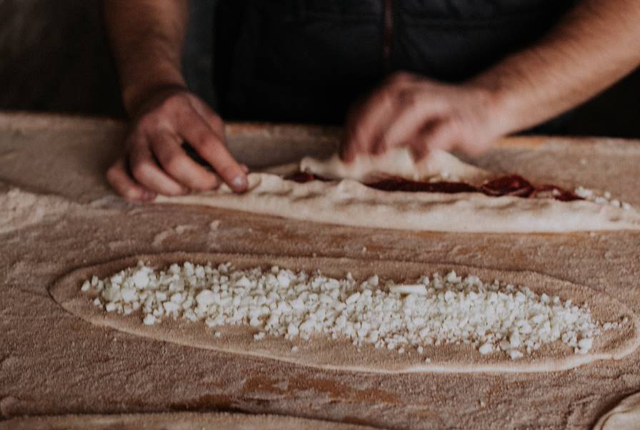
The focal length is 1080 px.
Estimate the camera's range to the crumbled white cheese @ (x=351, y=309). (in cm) about 82.4 cm
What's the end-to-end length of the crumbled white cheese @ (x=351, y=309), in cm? about 41.0 cm
